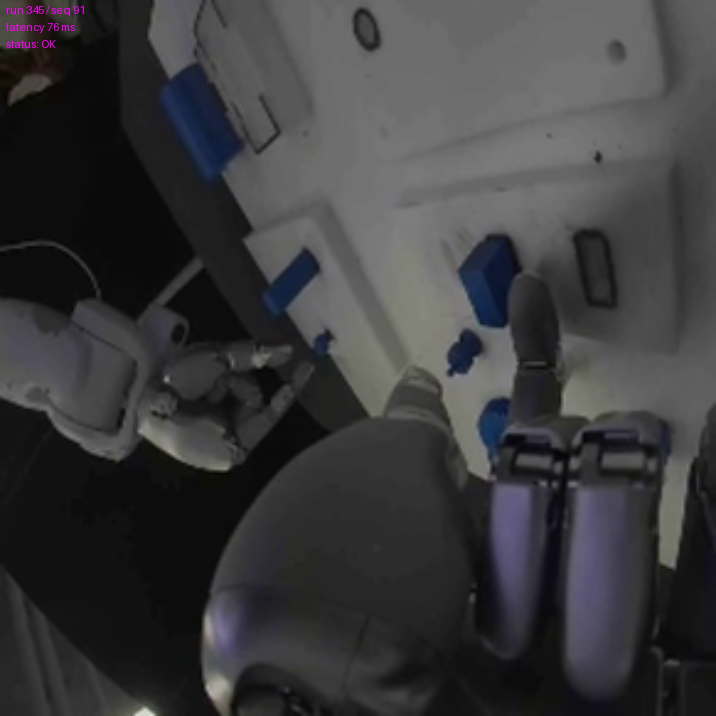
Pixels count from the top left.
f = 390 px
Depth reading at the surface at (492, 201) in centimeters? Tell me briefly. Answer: Somewhere near 12.2 cm.
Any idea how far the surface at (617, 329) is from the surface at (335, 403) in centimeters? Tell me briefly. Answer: About 48.4 cm.
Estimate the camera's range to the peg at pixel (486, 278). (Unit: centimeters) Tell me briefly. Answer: Approximately 12.3 cm.
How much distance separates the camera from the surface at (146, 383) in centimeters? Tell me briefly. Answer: 32.9 cm, roughly.
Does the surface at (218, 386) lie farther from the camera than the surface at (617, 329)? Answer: Yep.
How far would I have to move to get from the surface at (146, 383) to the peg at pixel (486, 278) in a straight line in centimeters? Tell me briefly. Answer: approx 31.3 cm
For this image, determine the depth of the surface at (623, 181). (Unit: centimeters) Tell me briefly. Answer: The surface at (623, 181) sits about 8.0 cm away.
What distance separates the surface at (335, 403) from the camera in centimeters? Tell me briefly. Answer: Roughly 57.3 cm from the viewpoint.
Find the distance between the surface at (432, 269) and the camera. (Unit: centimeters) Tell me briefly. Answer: 17.2 cm.
